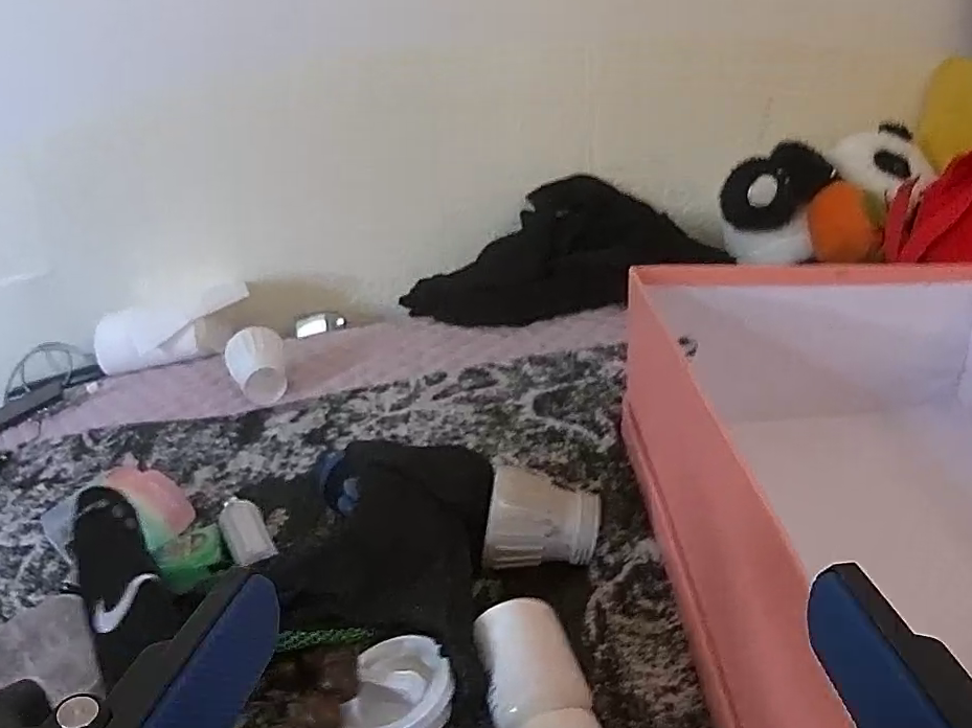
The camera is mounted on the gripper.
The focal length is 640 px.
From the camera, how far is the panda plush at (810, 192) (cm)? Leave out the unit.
60
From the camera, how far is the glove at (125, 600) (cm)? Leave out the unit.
26
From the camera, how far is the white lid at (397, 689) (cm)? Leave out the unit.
26
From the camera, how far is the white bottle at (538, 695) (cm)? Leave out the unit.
25
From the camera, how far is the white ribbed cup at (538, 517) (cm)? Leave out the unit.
34
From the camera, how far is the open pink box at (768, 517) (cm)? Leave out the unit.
20
